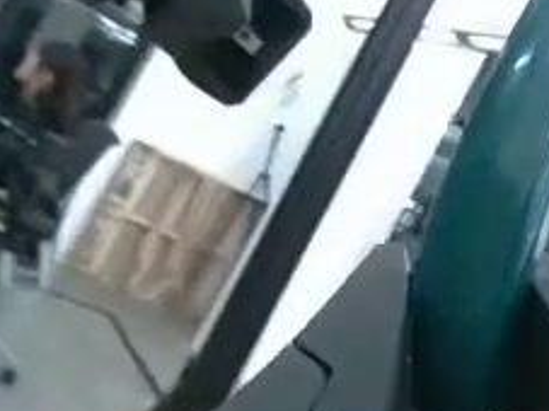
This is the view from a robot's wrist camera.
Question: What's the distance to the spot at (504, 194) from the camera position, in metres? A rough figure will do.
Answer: 0.09 m

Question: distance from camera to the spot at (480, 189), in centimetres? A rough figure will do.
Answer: 9 cm

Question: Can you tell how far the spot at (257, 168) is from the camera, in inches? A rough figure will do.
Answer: 194 in

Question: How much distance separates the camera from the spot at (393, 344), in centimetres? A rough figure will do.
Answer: 7 cm

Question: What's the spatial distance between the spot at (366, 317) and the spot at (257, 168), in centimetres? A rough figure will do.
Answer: 486 cm

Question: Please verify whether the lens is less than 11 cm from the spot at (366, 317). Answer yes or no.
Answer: Yes

